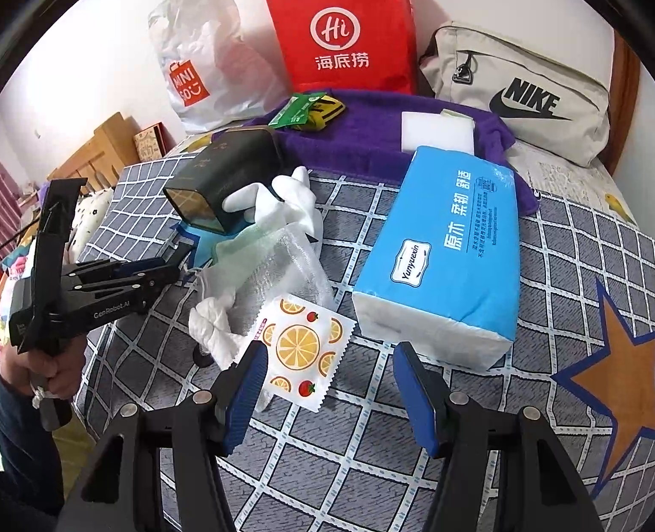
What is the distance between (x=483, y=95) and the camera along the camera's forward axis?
27.8cm

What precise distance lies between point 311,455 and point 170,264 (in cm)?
21.1

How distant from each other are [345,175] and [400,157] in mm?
67

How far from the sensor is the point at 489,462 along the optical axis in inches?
3.66

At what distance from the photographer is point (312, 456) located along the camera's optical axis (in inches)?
4.99

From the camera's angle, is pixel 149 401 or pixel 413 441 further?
pixel 149 401

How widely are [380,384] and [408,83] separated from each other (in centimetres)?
44.2

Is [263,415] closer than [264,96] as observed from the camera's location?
Yes

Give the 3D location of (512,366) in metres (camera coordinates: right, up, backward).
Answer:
(0.119, -0.062, -0.128)

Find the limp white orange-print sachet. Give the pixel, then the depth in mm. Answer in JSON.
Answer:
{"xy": [302, 352], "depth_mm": 155}

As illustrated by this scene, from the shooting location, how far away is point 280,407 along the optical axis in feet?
0.484

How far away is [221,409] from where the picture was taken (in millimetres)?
67

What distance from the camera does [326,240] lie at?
0.225 metres

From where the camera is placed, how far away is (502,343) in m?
0.102

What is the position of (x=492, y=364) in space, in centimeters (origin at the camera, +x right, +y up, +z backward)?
(9.5, -5.6, -12.2)

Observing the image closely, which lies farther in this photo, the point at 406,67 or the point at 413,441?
the point at 406,67

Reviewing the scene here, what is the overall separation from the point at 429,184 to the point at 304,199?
10.6cm

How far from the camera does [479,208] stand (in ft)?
0.462
